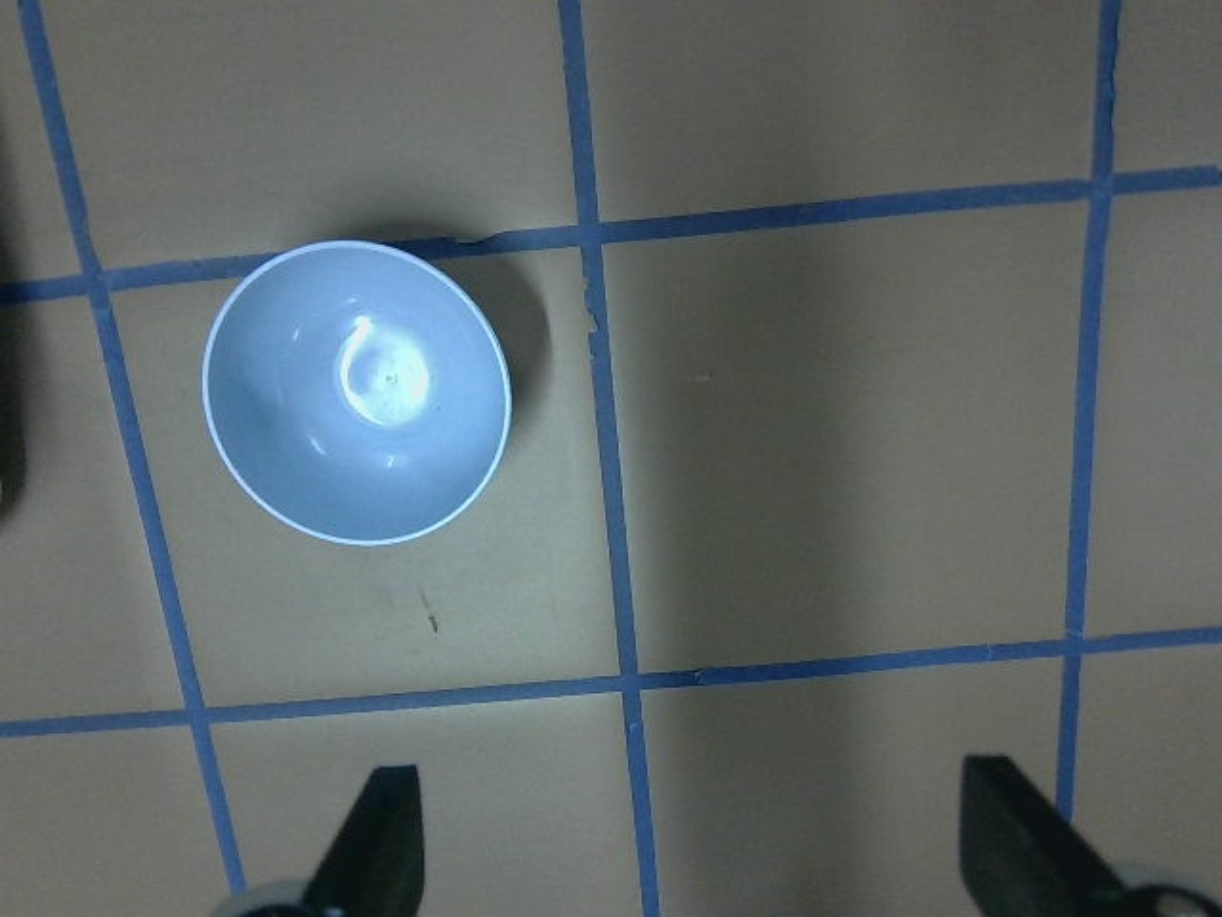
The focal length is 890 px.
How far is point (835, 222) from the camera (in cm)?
42.0
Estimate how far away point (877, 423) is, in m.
0.446
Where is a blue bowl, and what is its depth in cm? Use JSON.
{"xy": [358, 377], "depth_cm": 43.8}
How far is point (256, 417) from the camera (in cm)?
41.5
